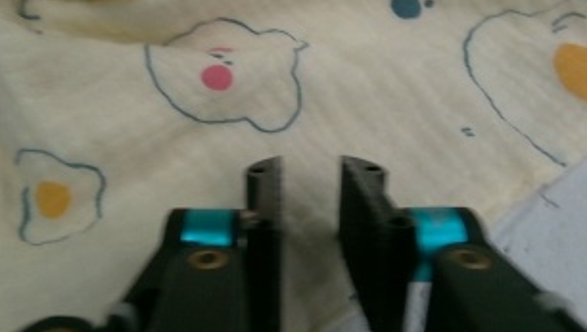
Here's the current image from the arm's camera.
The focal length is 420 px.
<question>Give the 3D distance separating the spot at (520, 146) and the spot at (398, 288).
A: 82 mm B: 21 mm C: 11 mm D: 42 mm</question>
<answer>A</answer>
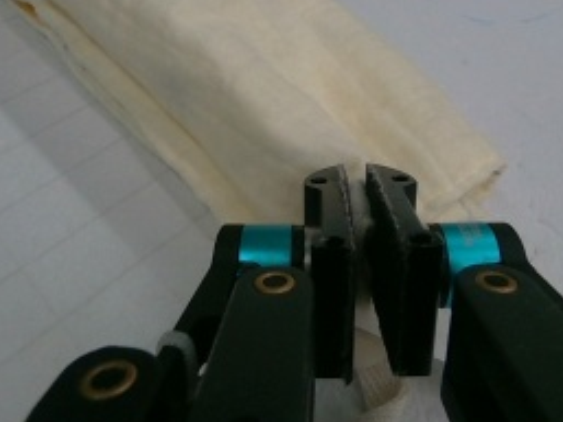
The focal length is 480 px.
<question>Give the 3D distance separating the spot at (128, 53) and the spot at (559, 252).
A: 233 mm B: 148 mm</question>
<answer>B</answer>
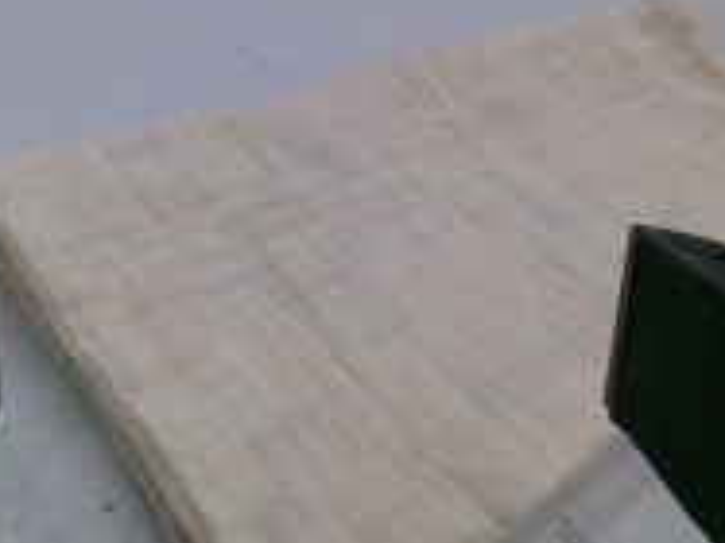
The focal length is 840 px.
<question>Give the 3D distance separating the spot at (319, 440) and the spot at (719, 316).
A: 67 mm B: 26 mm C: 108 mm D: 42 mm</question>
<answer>C</answer>
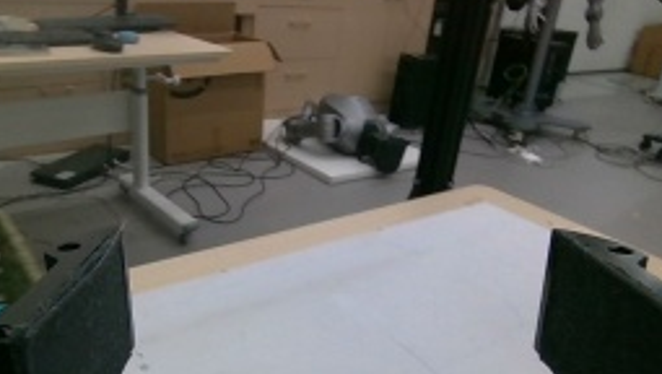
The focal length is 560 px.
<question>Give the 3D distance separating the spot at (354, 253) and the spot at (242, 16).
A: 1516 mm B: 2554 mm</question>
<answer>B</answer>
